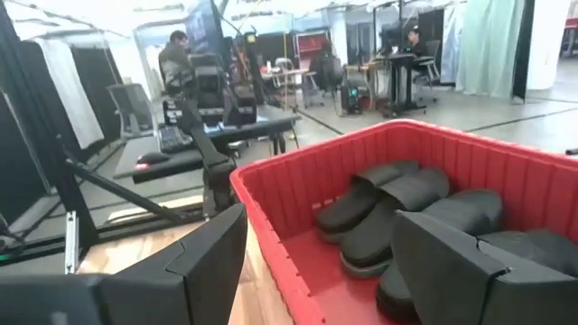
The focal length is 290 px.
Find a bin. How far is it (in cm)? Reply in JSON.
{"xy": [290, 184], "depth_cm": 64.7}
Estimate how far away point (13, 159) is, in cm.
289.7
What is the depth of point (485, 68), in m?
5.164
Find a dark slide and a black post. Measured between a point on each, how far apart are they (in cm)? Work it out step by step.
Dark slide: at (341, 216), depth: about 61.9 cm
Black post: at (19, 85), depth: about 61.5 cm
Offset across the image: about 73.8 cm
Depth offset = 61.9 - 61.5 = 0.4 cm
Distance = sqrt(offset across the image^2 + depth offset^2) = sqrt(73.8^2 + 0.4^2) = 73.8 cm
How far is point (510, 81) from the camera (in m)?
4.861
